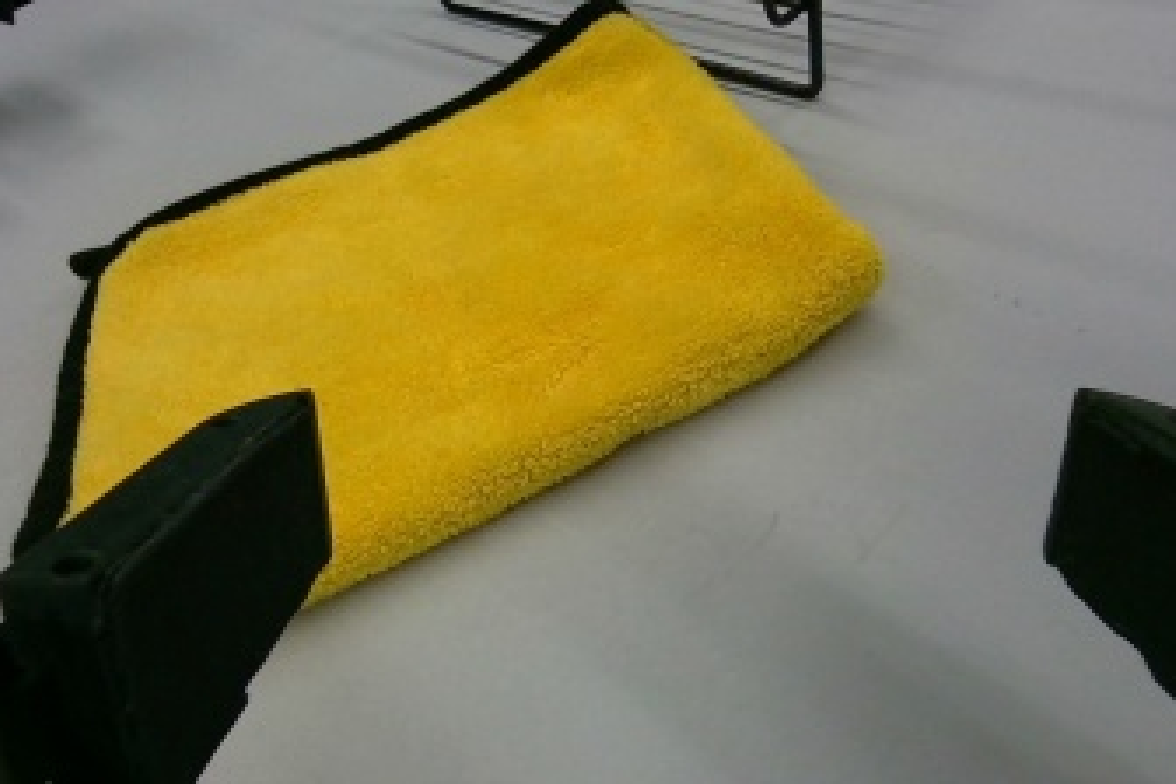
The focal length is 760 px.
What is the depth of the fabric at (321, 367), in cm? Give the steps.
Actual span ≈ 21.7 cm
Edges: (32, 507), (775, 148)
Apparent span = √((775 − 32)² + (507 − 148)²) = 825 px
Distance = focal length × actual span / apparent span = 760 × 21.7 / 825 = 20.0 cm
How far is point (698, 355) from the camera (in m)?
0.174
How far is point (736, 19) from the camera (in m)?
0.292
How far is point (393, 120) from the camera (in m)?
0.300
